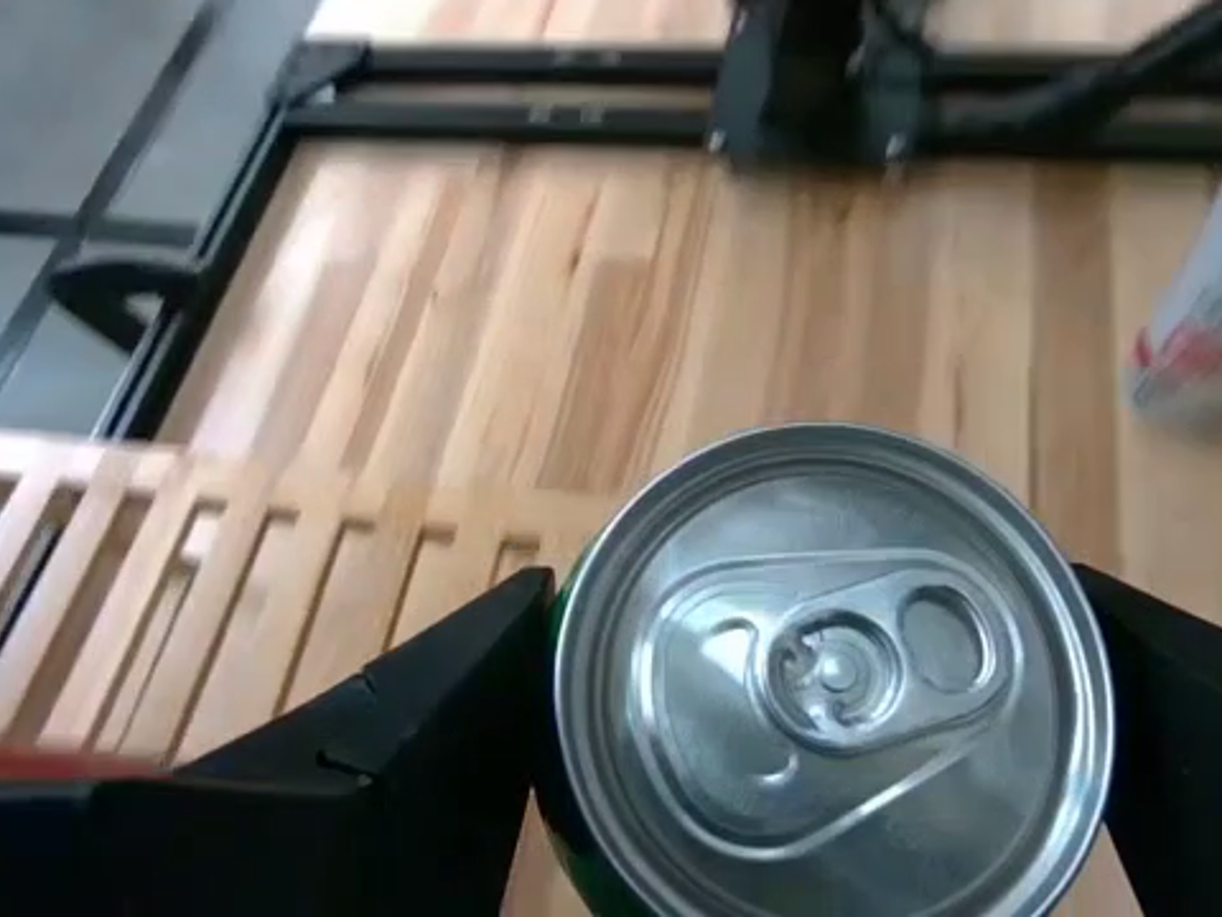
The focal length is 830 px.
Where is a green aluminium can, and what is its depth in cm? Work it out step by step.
Pixel: (833, 737)
Endpoints: (553, 671), (1106, 671)
Size in pixels = 1106 - 553 = 553 px
Physical size ~ 6.0 cm
Depth = focal length * physical size / size in pixels = 830 * 6.0 / 553 = 9.0 cm
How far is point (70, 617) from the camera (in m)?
0.253
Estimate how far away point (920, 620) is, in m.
0.095
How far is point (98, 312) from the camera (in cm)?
52.9
